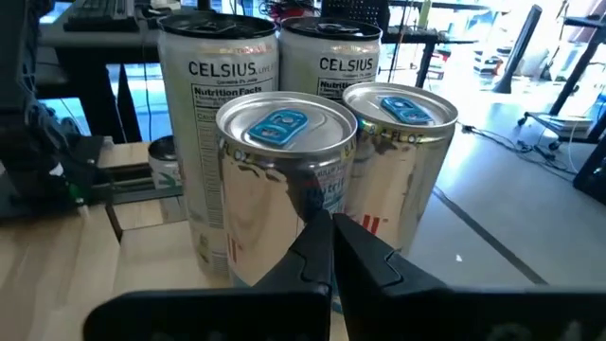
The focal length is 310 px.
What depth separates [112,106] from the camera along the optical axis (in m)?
0.799

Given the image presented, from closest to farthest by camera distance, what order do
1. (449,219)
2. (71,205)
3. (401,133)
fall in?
(401,133) < (71,205) < (449,219)

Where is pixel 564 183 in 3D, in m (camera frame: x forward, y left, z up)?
(2.241, -1.885, -0.098)

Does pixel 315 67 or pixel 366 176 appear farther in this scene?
pixel 315 67

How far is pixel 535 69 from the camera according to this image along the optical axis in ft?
12.151

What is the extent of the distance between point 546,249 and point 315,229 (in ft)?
6.792

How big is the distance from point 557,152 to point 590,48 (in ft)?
3.597

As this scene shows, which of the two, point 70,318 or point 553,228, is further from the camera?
point 553,228

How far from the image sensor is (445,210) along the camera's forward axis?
1.863 metres

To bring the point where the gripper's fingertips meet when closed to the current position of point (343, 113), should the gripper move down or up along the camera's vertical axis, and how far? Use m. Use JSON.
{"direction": "up", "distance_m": 0.042}

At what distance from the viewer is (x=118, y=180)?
1.638 ft

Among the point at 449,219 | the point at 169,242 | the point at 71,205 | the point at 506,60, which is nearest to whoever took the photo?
the point at 169,242

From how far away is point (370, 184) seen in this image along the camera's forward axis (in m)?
0.130

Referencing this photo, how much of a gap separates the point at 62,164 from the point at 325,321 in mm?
539

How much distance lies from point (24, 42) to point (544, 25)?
4.623 m

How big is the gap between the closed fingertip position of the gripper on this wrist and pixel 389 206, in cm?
3.6

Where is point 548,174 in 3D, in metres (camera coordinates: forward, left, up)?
(2.328, -1.835, -0.036)

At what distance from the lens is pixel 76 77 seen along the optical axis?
0.725 meters

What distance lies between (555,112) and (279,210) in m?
3.885

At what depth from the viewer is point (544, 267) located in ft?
5.056

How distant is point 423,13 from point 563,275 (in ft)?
7.721

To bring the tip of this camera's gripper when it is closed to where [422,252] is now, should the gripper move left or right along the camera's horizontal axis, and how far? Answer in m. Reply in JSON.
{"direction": "right", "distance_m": 0.570}

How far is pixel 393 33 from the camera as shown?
2.236m

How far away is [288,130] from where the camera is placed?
117 millimetres

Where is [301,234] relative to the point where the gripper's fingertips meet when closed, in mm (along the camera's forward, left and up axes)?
(-25, 13, 1)

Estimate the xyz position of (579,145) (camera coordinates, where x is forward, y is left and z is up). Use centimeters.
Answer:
(258.8, -230.6, 21.0)
